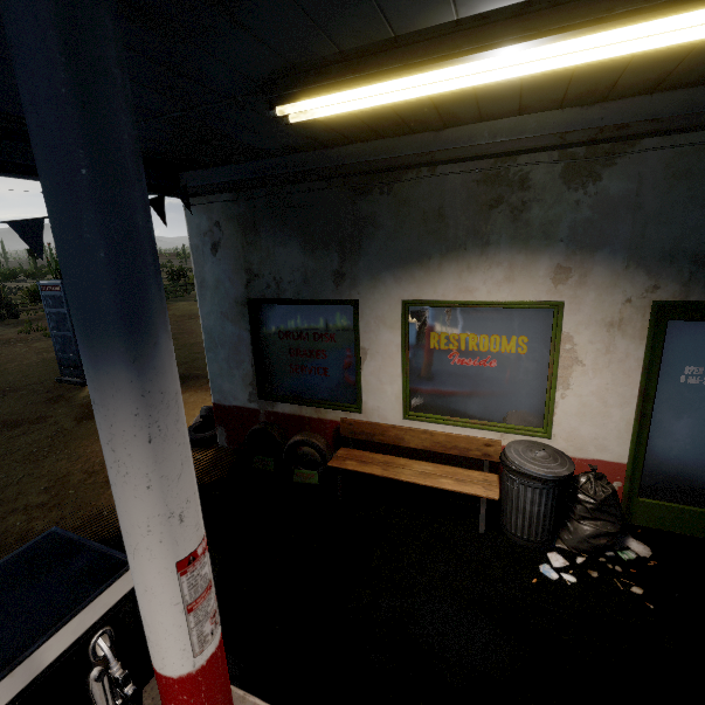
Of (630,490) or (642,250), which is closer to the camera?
(642,250)

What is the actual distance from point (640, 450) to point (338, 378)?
11.7ft

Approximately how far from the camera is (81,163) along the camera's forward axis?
1.00 meters

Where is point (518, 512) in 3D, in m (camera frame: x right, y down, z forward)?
(1.76, 1.69, 4.06)

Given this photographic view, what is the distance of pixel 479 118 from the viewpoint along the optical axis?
11.5 ft

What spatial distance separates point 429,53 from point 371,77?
1.22 ft

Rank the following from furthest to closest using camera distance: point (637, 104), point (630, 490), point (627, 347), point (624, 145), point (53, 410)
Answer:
point (53, 410) → point (630, 490) → point (627, 347) → point (624, 145) → point (637, 104)

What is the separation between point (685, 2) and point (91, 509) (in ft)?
22.9

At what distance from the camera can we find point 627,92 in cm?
307

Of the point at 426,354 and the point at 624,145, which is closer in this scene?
the point at 624,145

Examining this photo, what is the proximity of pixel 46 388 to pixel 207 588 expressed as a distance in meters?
10.9

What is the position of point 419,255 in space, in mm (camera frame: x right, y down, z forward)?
(774, -1137, 4361)

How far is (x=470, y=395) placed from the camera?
4.64 metres

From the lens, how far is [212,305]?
5.72 m

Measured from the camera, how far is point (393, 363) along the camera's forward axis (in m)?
4.85

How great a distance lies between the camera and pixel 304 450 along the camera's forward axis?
19.0 feet

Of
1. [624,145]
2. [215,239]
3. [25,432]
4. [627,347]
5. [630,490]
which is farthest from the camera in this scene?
[25,432]

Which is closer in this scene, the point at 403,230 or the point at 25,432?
the point at 403,230

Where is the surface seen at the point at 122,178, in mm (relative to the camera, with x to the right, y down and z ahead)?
(-674, -510, 1066)

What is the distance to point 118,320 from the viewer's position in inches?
44.3

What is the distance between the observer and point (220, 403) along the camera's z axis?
621cm

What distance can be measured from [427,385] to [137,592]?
12.7ft

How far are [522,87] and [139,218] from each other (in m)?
3.03
